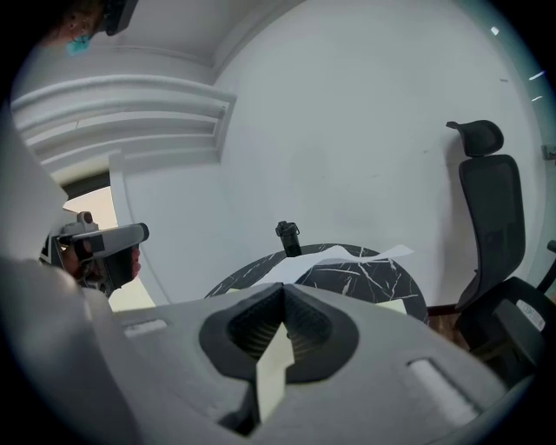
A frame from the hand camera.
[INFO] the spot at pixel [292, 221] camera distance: 97.2cm.
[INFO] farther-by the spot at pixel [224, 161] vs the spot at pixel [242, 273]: 61.4cm.
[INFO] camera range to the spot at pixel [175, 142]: 101.0cm.
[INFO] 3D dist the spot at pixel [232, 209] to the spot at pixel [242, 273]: 88.8cm.
